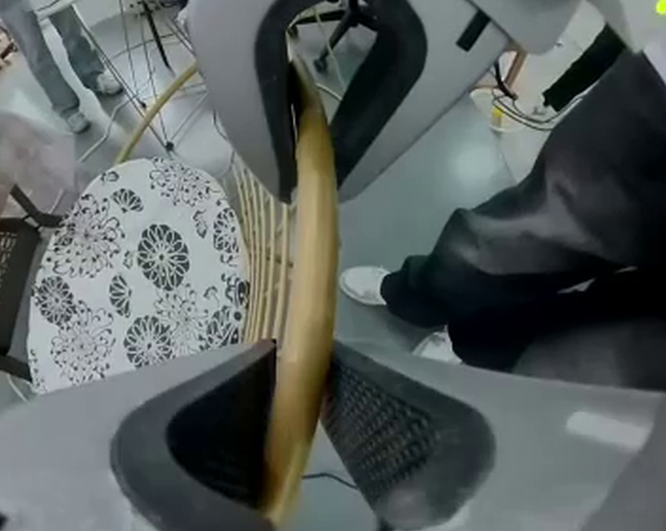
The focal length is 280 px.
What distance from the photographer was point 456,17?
0.062 m

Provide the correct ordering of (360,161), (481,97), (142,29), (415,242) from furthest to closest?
1. (142,29)
2. (481,97)
3. (415,242)
4. (360,161)

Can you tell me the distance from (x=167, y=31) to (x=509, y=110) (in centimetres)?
210.1

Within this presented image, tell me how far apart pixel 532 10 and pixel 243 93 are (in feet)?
0.317

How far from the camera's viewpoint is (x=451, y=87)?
0.084m

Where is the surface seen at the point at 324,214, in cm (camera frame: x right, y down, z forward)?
(-0.3, -1.9, 10.8)

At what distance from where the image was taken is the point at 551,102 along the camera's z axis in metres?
1.221

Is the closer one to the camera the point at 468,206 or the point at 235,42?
the point at 235,42

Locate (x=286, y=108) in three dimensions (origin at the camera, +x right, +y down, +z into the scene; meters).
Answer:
(-0.015, -0.053, 0.086)

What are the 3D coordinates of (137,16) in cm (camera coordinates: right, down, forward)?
(-158.2, -197.9, 141.6)

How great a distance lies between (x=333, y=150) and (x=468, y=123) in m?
1.205

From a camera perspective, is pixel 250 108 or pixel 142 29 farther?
pixel 142 29

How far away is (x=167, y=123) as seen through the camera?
1037mm

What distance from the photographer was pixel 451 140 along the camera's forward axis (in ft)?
3.309

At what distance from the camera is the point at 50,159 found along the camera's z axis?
437 millimetres

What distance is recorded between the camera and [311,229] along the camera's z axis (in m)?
0.108

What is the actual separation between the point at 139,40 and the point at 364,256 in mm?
2111

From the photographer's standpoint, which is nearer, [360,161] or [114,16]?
[360,161]

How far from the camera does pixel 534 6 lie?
5.5cm

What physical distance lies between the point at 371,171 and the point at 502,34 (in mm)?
68

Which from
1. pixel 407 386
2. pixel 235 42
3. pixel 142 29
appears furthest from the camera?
pixel 142 29

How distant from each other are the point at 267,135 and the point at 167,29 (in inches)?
85.99

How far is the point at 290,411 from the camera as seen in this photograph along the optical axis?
0.355 ft
